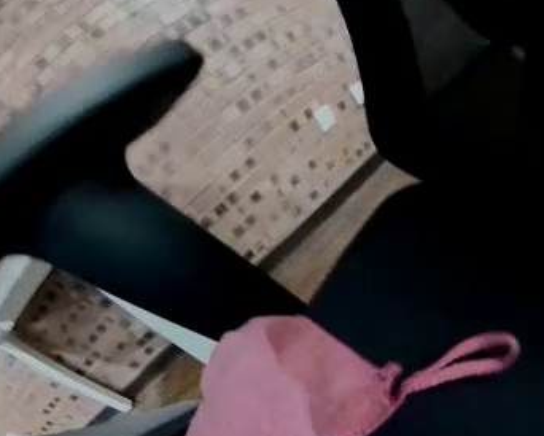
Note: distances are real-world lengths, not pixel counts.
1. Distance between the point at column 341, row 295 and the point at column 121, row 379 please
117.5 cm.
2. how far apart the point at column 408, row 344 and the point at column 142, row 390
125.0 cm.
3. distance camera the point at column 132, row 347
80.8 cm.
